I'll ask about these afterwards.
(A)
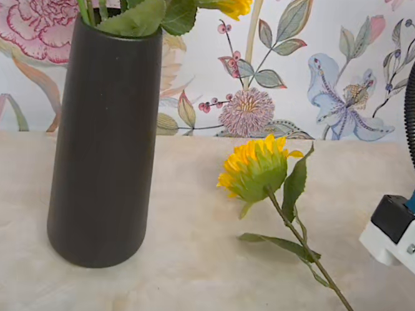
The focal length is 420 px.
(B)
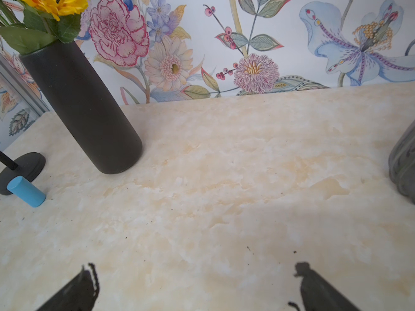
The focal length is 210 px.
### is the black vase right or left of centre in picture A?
Left.

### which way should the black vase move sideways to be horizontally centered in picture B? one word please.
Right.

